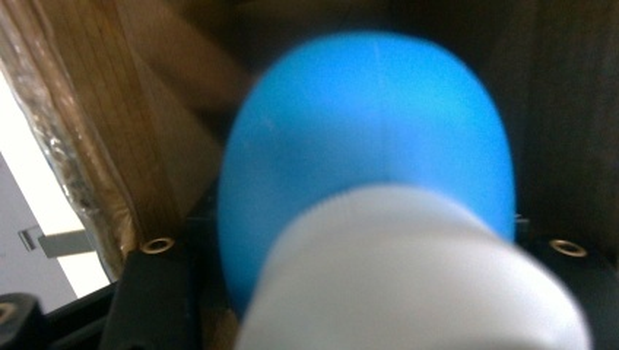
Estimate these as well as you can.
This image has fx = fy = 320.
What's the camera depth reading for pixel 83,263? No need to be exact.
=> 28 centimeters
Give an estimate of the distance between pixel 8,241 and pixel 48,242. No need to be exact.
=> 6 centimeters
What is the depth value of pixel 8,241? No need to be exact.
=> 29 centimeters
